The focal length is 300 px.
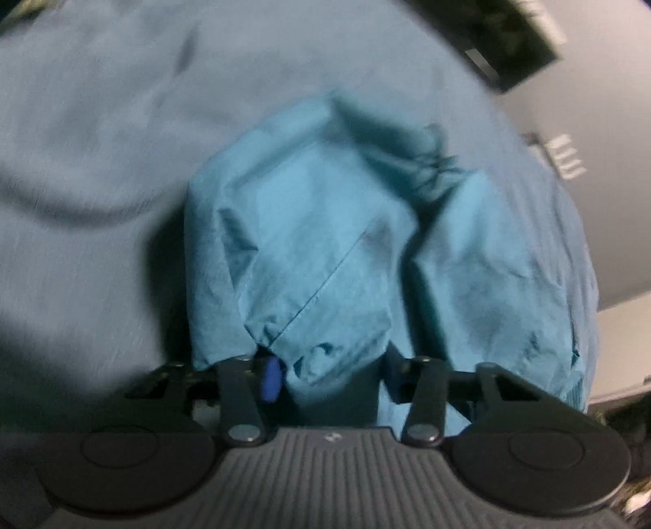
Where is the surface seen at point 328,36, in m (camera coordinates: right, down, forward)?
(0.004, -0.293, 0.290)

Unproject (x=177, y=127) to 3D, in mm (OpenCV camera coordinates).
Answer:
(-94, -93, 159)

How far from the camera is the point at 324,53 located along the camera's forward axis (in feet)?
0.88

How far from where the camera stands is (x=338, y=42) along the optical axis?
0.30 m

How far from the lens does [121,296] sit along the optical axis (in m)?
0.11

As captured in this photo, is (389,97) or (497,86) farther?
(497,86)

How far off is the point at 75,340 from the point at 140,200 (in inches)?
2.97

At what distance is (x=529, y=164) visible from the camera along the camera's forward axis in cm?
73.7

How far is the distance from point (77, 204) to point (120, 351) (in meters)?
0.07

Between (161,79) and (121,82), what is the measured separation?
0.03 m

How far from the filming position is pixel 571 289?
0.62 meters

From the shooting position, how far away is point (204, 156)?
0.16 metres

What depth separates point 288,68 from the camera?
0.23 m

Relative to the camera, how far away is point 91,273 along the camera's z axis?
0.11m

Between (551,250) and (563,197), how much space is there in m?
0.41

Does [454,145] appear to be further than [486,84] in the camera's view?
No

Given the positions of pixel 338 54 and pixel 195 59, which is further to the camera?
pixel 338 54

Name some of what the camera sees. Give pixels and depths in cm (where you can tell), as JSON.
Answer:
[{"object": "dark framed panel", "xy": [500, 36]}, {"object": "small white vent", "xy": [565, 156], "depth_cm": 137.3}, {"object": "grey wall", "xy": [618, 203]}, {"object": "teal garment", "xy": [337, 236]}, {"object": "light blue bedspread", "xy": [101, 142], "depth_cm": 12.4}]
